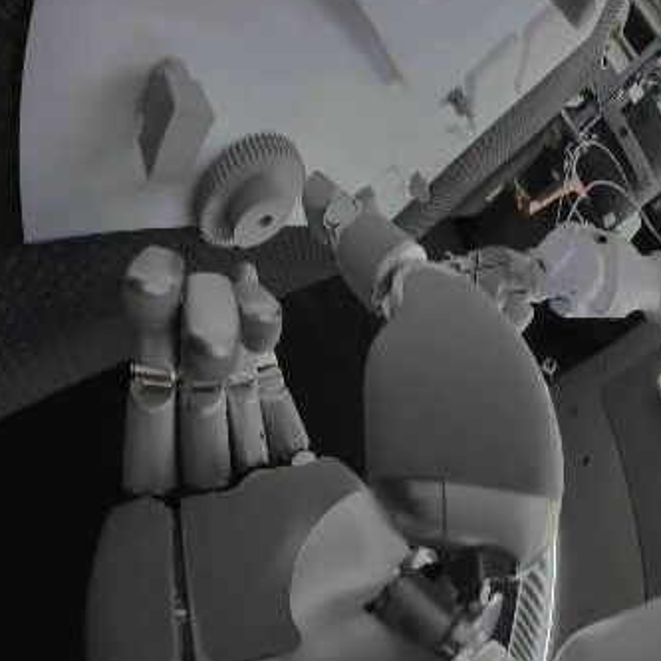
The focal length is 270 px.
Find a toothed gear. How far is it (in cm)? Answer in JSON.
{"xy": [245, 197], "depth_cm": 11.3}
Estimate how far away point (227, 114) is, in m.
0.091
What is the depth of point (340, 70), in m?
0.102
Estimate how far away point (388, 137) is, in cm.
17.6
